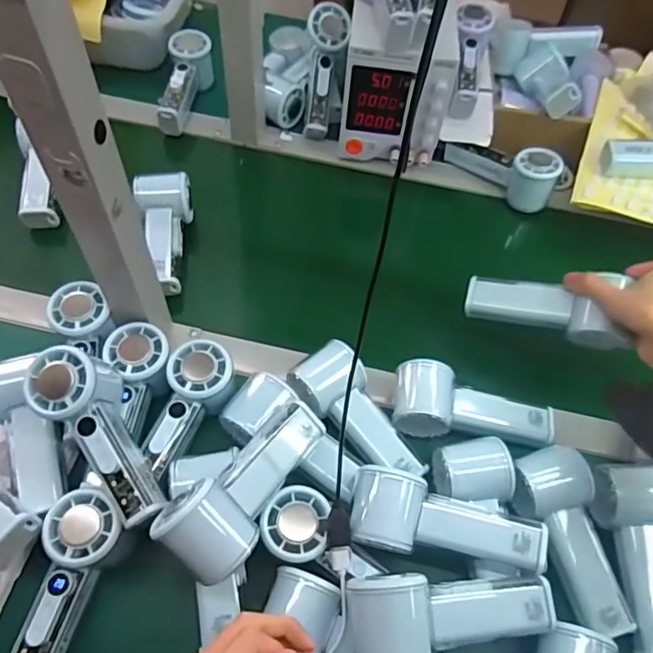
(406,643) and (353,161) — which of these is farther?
(353,161)

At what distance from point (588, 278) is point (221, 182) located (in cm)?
55.7

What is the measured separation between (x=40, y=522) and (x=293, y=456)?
0.651 ft

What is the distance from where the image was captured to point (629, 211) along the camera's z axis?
2.089ft

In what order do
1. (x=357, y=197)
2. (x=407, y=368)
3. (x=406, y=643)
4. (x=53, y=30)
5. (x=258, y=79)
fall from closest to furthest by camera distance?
1. (x=53, y=30)
2. (x=406, y=643)
3. (x=407, y=368)
4. (x=258, y=79)
5. (x=357, y=197)

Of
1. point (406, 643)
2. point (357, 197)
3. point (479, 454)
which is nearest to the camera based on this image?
point (406, 643)

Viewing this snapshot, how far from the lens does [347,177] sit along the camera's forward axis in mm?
768

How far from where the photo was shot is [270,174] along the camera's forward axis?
84.8 centimetres

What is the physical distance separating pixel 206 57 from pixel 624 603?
2.704ft

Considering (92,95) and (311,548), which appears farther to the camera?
(311,548)

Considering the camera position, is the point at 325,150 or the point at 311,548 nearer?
the point at 311,548

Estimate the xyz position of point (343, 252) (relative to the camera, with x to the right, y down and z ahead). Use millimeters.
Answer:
(27, -112, 832)

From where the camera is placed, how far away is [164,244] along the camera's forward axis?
0.608 metres

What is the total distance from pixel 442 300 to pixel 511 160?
22.9 centimetres

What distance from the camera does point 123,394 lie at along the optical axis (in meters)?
0.469

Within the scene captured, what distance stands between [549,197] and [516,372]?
0.251 meters

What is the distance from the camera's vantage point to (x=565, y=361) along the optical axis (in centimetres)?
74.8

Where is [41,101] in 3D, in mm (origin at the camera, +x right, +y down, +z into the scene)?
(-168, -131, 326)

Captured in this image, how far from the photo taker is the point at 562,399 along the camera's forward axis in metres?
0.743

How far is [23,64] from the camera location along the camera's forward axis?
0.309 m

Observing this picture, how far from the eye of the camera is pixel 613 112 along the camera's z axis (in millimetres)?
712

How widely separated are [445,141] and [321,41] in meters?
0.210

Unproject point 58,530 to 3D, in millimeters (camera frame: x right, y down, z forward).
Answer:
(-203, 155, 395)
